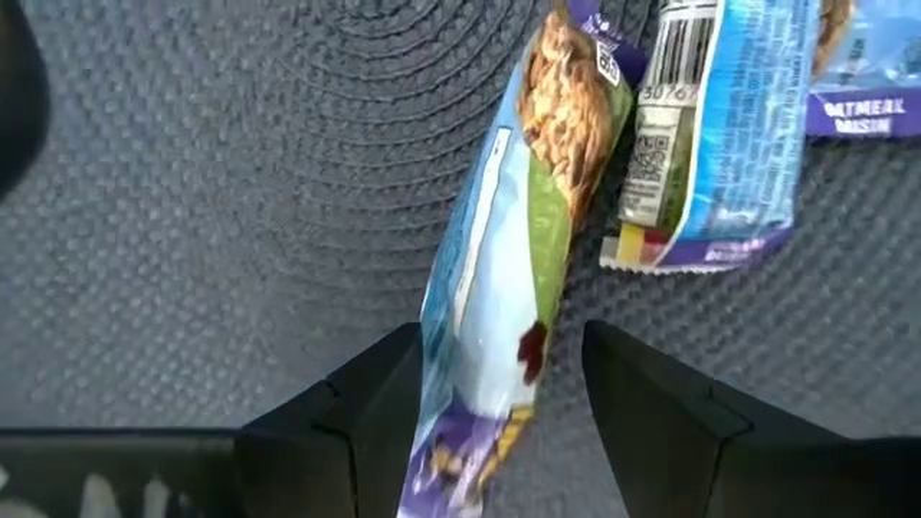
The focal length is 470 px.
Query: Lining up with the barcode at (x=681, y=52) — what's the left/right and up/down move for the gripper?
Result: Right: 35 mm / up: 64 mm
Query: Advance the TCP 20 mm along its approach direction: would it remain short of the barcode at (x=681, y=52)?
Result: No
